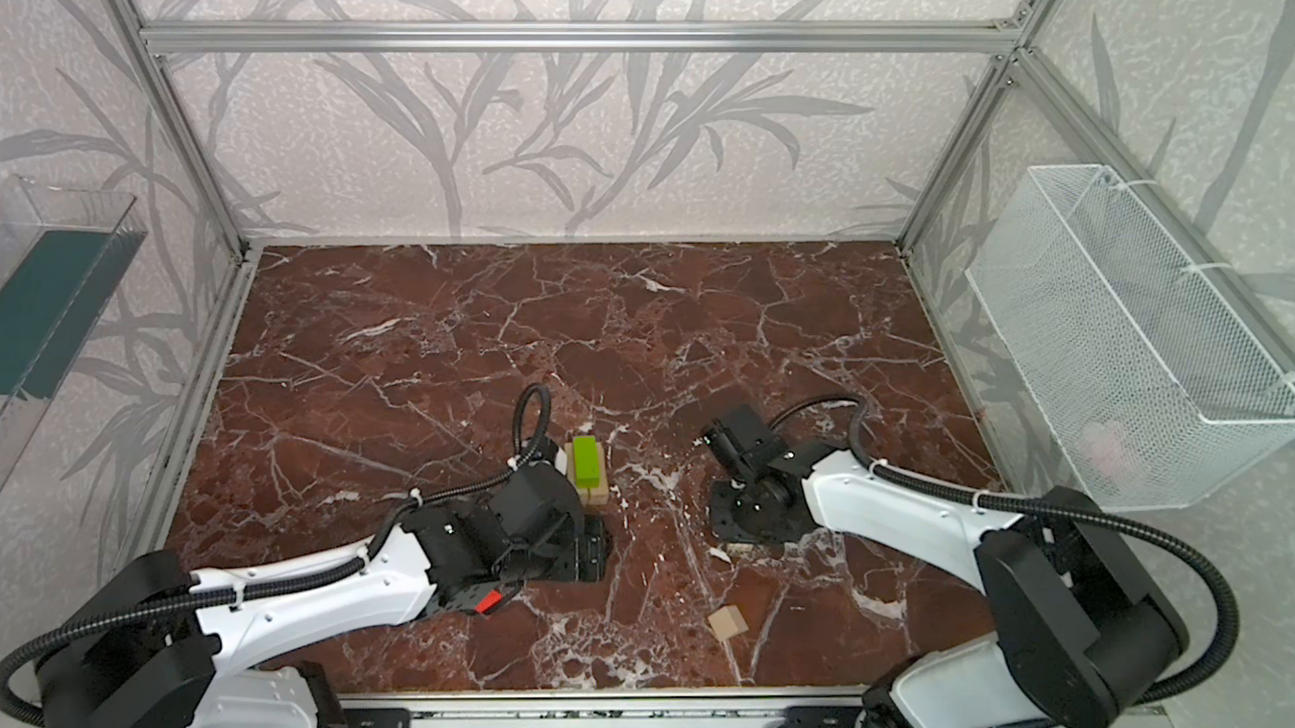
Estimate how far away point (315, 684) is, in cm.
65.7
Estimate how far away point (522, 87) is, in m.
1.057
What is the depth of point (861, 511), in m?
0.593
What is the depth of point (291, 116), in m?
1.089
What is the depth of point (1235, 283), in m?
0.684
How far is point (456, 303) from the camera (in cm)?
116.0
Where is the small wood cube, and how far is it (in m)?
(727, 623), 0.829 m
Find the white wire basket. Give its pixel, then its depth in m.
(1177, 415), 0.613 m
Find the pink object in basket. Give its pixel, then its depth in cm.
(1100, 444), 76.4 cm
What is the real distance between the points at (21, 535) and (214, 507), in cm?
20.9
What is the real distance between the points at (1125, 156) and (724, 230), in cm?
57.7
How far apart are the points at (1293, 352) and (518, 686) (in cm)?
81.6
